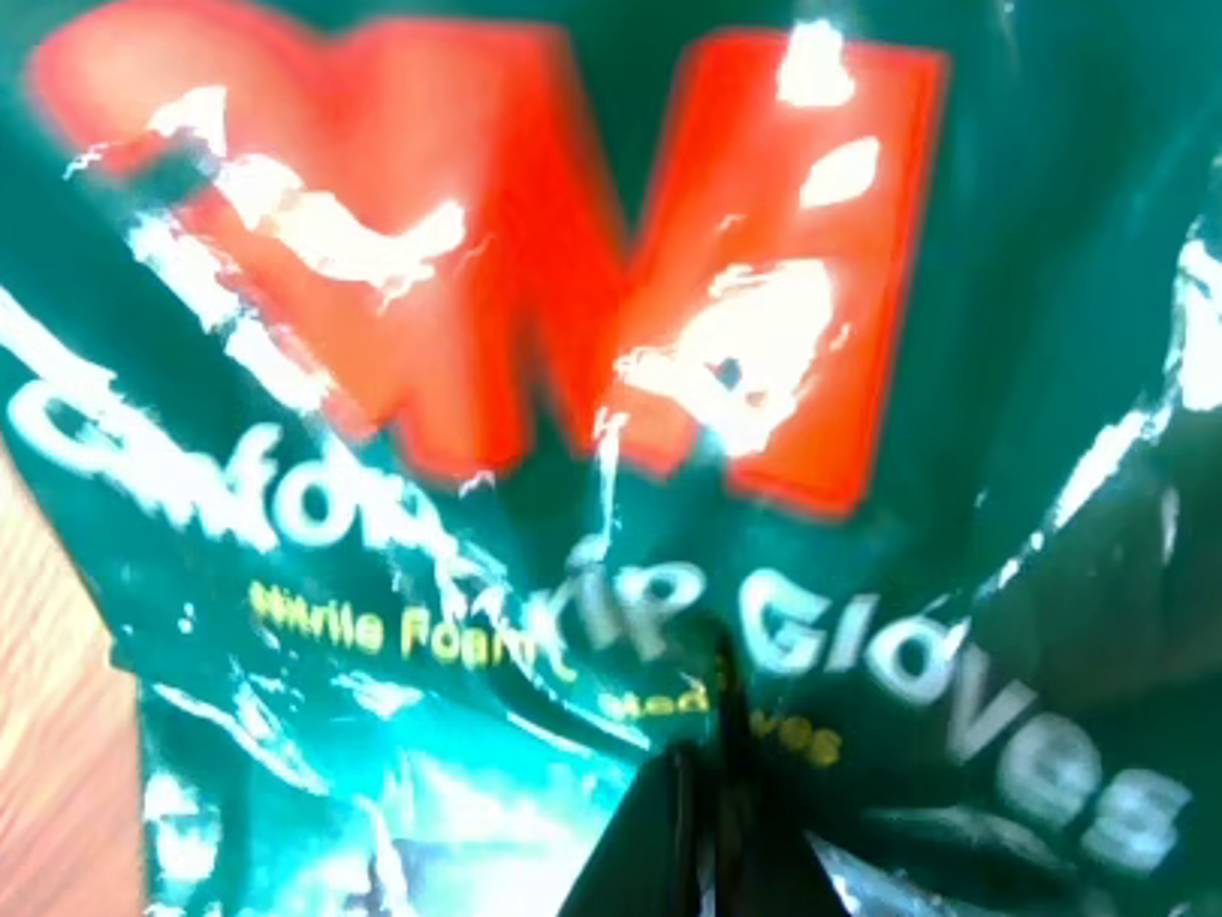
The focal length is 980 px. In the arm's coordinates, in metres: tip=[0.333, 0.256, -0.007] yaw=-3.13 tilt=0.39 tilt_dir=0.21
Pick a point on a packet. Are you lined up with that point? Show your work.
Packet: at (979, 212)
Where the gripper would land: (734, 741)
Gap right in the picture: about 0.016 m
Gap up in the picture: about 0.054 m
Picture right, in the arm's axes = (cos(yaw), sin(yaw)) = (cos(-3.13), sin(-3.13)) = (-1.000, -0.012)
Picture up, in the arm's axes = (-sin(yaw), cos(yaw)) = (0.012, -1.000)
Move = gap right * picture right + gap up * picture up = 0.016 * (-1.000, -0.012) + 0.054 * (0.012, -1.000) = (-0.015, -0.054) m
Target = tip + move = (0.333, 0.256) + (-0.015, -0.054) = (0.318, 0.202) m
Length of the move = sqrt((-0.015)^2 + (-0.054)^2) = 0.056 m
Lined up (within 0.02 m)? 0.056 >= 0.02, so no
